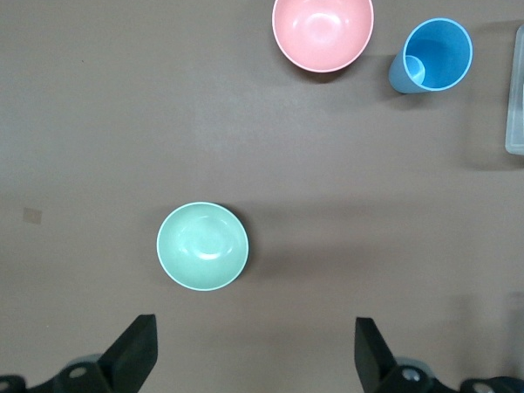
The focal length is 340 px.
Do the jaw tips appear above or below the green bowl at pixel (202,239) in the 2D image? Below
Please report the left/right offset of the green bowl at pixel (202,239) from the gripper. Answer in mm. Left by 111 mm
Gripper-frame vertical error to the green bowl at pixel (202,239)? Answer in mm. Down by 45 mm
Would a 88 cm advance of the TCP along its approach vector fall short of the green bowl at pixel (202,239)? Nope
